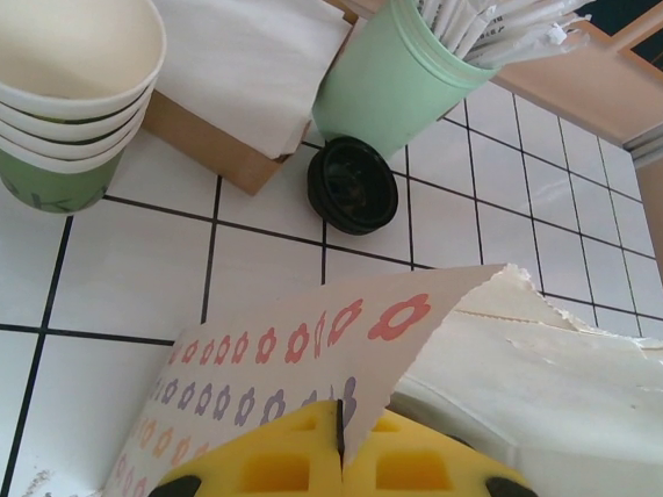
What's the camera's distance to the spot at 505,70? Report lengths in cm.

Approx. 65.6 centimeters

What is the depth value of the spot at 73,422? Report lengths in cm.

Approx. 28.2 centimeters

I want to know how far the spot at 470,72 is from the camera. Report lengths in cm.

Approx. 34.6 centimeters

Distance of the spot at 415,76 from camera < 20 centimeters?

No

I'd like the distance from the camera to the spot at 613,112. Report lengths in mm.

Approx. 750 millimeters

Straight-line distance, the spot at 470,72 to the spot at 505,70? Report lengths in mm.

Approx. 364 millimeters

